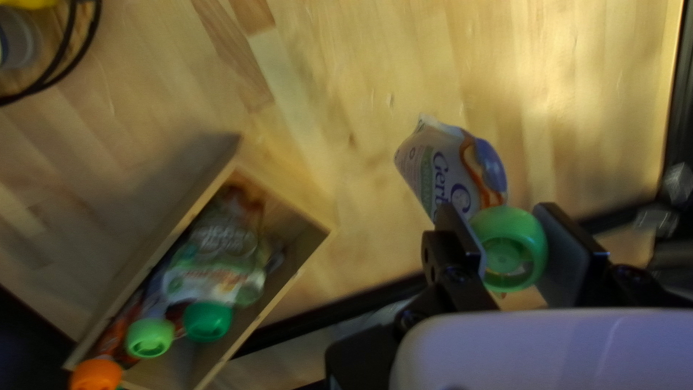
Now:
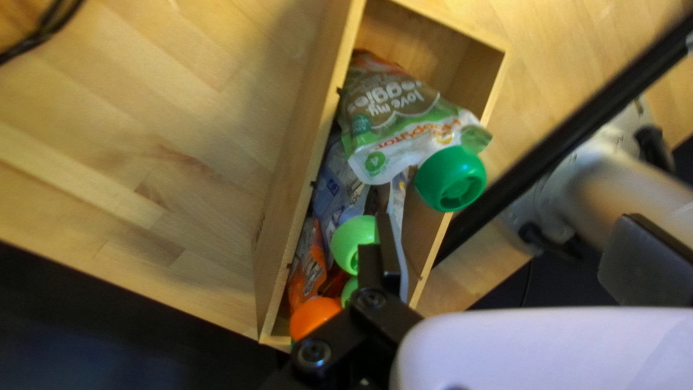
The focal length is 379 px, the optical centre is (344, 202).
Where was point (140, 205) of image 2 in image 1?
[28, 218]
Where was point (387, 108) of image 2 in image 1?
[216, 244]
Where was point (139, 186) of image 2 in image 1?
[33, 206]
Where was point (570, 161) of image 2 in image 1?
[387, 311]
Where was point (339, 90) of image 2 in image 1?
[194, 215]
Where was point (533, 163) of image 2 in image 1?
[358, 302]
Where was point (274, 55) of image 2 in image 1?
[176, 162]
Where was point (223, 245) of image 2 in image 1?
[87, 271]
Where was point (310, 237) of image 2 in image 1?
[129, 307]
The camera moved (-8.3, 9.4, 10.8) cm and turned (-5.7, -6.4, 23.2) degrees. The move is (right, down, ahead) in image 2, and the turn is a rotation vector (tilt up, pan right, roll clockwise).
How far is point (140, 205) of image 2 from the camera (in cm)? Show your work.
In image 1: (28, 218)
Lens distortion: small
Without the rotation = (28, 218) rotated by (5.7, 6.4, -23.2) degrees = (118, 286)
Parallax in y = 286 - 205 = 81 px
Pixels from centre = 286 - 202 = 84 px
Depth = (focal length * move down - pixels from centre * move ahead) / parallax = (379 * 9.4 - 84 * 10.8) / 81 = (3562.6 - 907.2) / 81 = 2655.4 / 81 = 32.8 cm
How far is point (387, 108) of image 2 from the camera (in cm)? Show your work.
In image 1: (216, 244)
Lens distortion: small
Without the rotation = (216, 244) rotated by (5.7, 6.4, -23.2) degrees = (280, 243)
Parallax in y = 243 - 108 = 135 px
Pixels from centre = 243 - 202 = 41 px
Depth = (focal length * move down - pixels from centre * move ahead) / parallax = (379 * 9.4 - 41 * 10.8) / 135 = (3562.6 - 442.8) / 135 = 3119.8 / 135 = 23.1 cm
